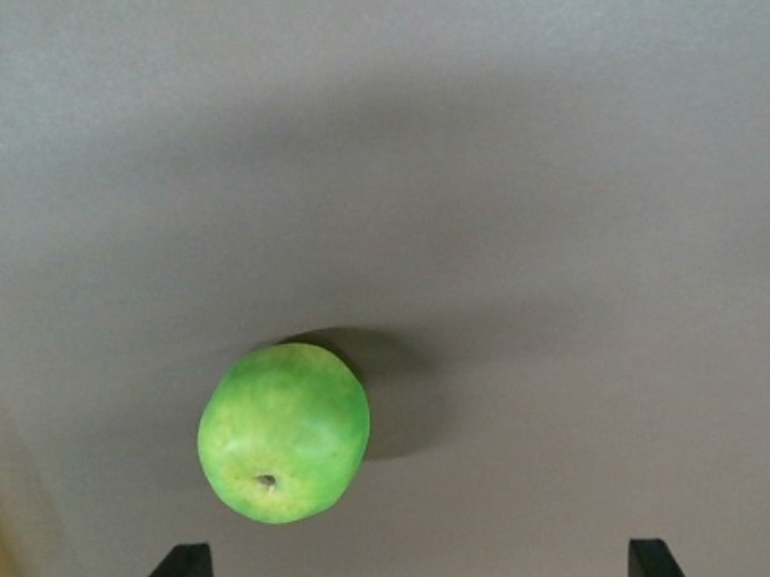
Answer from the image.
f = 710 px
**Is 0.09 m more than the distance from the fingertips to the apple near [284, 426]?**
no

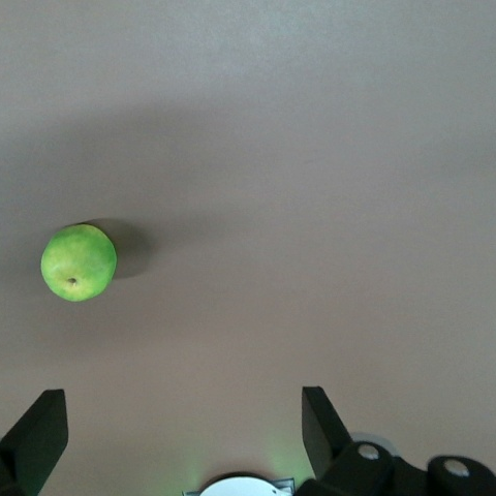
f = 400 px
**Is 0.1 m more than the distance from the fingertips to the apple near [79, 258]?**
no

